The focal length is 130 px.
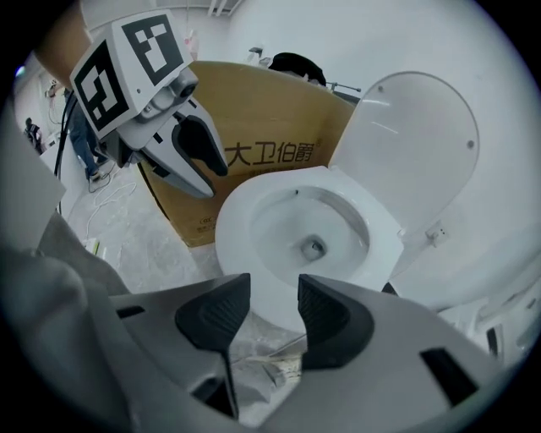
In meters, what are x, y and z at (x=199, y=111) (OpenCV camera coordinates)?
(-0.094, -0.128, 0.121)

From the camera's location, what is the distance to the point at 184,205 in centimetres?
38.1

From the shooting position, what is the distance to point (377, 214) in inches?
11.72

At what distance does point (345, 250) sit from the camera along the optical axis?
37.5 centimetres

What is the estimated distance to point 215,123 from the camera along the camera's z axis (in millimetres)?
255

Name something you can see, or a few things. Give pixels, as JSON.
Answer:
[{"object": "raised lid", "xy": [414, 136]}]

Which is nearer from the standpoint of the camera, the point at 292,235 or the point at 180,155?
the point at 180,155

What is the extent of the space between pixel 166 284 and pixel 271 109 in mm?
796

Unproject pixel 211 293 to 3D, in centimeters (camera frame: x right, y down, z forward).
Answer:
(-3.6, 4.7, 6.3)

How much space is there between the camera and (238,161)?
36.2cm

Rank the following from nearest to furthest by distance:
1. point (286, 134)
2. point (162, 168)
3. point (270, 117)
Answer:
point (162, 168) → point (270, 117) → point (286, 134)

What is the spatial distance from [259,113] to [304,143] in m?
0.210

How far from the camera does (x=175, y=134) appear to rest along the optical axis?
9.2 centimetres

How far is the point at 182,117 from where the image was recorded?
0.102 metres

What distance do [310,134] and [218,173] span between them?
15.33 inches

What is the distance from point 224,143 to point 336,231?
44.9 cm

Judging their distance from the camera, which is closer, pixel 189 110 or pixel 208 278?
pixel 189 110

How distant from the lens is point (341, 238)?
402mm
